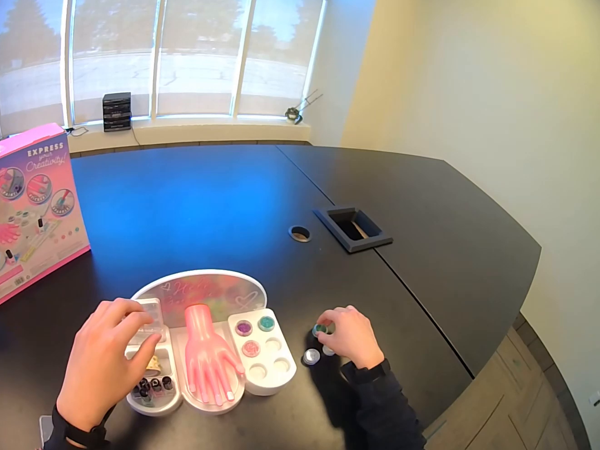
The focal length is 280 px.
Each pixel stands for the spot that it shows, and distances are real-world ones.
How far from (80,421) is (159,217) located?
64.3 centimetres

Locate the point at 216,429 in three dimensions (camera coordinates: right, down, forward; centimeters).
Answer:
(-11.7, 32.9, 34.5)

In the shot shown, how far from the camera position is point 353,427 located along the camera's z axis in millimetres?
400

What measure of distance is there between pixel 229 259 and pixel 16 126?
2.74 meters

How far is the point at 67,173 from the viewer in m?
0.40

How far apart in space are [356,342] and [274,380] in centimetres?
15.1

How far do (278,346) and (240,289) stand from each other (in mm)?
133

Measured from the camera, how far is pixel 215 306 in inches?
19.27

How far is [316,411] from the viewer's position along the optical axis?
41.6 centimetres

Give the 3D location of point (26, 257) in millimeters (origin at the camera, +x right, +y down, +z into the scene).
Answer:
(-544, 70, 359)

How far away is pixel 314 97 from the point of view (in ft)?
9.25

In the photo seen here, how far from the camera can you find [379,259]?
2.573 feet

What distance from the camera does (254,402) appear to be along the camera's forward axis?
1.329ft

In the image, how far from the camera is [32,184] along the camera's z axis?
330 mm

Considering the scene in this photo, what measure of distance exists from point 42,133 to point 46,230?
203mm

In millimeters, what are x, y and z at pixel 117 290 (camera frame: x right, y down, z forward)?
(-387, 145, 497)

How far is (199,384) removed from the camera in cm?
34.7
